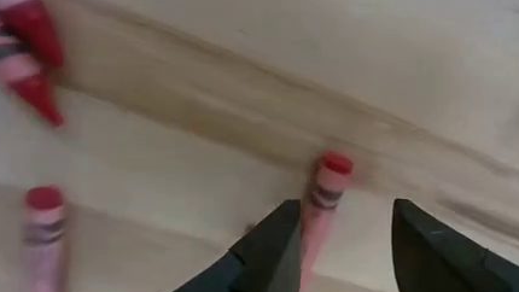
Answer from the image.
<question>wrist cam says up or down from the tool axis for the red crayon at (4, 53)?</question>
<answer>Up in the wrist-cam view.</answer>
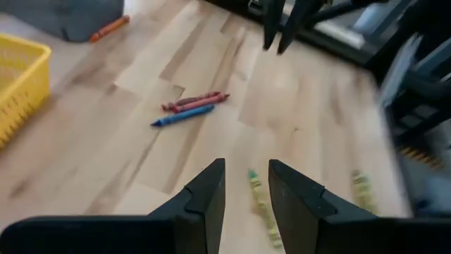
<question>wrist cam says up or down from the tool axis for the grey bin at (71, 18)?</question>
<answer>Up in the wrist-cam view.</answer>
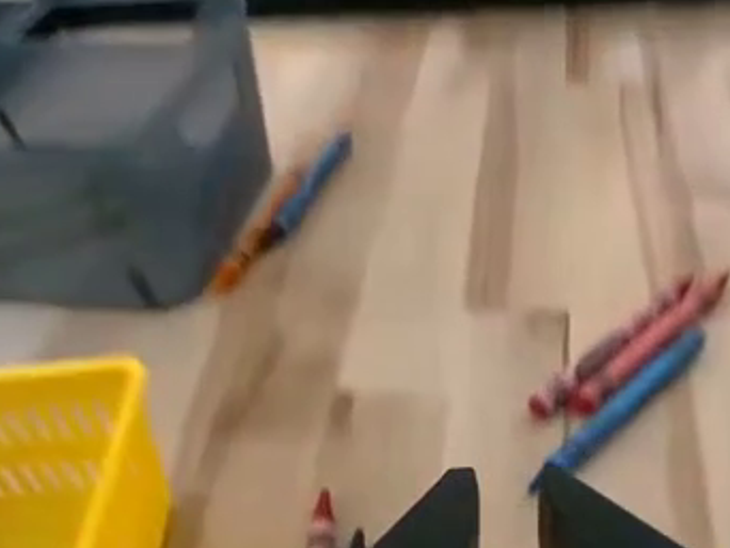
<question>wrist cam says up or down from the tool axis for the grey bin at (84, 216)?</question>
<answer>Up in the wrist-cam view.</answer>
